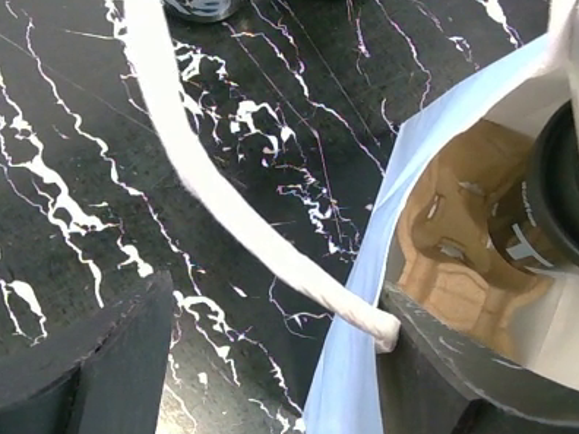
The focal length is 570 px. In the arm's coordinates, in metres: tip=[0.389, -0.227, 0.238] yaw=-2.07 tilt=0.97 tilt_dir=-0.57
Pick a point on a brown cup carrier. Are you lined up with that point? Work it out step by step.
Brown cup carrier: pixel (455, 272)
Spot straight below the gripper: (238, 283)
Offset right in the picture ≈ 0.129 m
Offset up in the picture ≈ 0.009 m
Picture right, in the arm's axes = (cos(yaw), sin(yaw)) = (cos(-2.07), sin(-2.07)) = (-0.479, -0.878)
Picture up, in the arm's axes = (-sin(yaw), cos(yaw)) = (0.878, -0.479)
Move = offset right · picture right + offset up · picture up = 0.129 · (-0.479, -0.878) + 0.009 · (0.878, -0.479) = (-0.054, -0.118) m
Target = tip + move = (0.389, -0.227) + (-0.054, -0.118) = (0.335, -0.345) m
Distance to move = √((-0.054)² + (-0.118)²) = 0.130 m
Lined up (within 0.02 m)? 0.130 ≥ 0.02, so no
